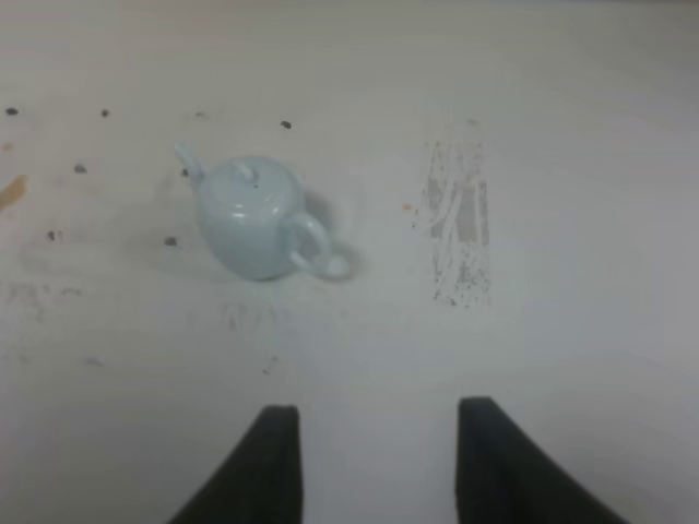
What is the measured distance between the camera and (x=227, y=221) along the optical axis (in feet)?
1.36

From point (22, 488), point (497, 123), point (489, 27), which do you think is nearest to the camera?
point (22, 488)

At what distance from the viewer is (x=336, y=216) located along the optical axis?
49.5 centimetres

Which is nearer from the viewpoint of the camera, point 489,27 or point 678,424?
point 678,424

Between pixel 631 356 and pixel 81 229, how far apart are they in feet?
1.28

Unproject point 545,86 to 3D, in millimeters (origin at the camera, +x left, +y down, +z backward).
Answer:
(-170, -156, -589)

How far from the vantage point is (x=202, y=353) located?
424mm

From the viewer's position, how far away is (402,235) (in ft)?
1.58

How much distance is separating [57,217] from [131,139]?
3.74 inches

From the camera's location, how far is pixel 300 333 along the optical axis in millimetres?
431

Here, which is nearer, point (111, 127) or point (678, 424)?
point (678, 424)

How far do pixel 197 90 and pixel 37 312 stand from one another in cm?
25.0

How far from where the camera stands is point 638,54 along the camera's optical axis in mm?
617

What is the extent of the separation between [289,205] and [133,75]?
280 mm

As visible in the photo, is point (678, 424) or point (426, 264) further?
point (426, 264)

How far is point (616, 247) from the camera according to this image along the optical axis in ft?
1.55

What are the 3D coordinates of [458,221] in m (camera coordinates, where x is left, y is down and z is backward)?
(-0.078, -0.031, -0.489)

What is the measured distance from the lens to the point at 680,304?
442 millimetres

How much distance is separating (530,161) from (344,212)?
6.14 inches

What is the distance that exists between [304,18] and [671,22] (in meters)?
0.36

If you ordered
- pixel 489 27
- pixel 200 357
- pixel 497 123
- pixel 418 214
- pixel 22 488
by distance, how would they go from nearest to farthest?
pixel 22 488 → pixel 200 357 → pixel 418 214 → pixel 497 123 → pixel 489 27

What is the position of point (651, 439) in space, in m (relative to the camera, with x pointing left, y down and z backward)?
(-0.171, 0.101, -0.385)

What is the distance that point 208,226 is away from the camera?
426 mm
